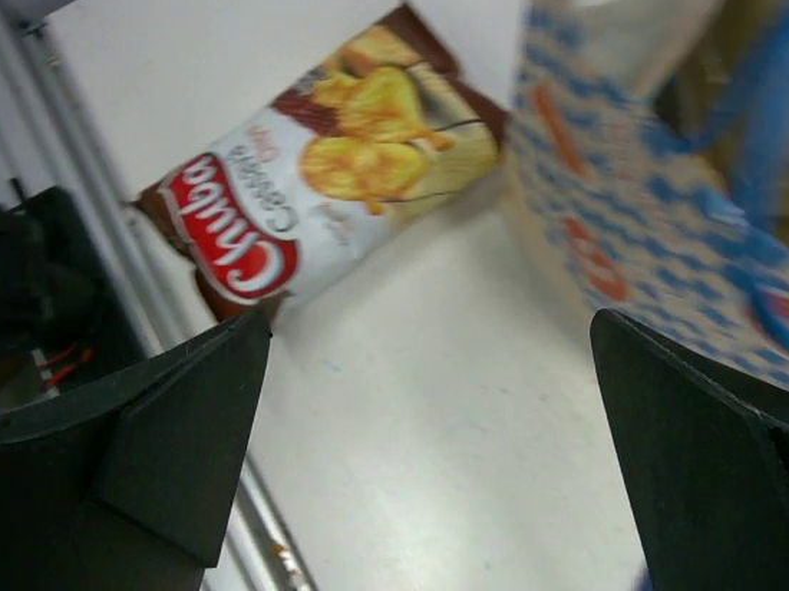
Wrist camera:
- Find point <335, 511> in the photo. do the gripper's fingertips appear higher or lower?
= higher
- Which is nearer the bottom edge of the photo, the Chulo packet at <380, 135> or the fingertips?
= the fingertips
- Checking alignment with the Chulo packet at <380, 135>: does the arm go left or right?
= left
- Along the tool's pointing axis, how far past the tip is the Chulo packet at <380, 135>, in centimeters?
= 23.2
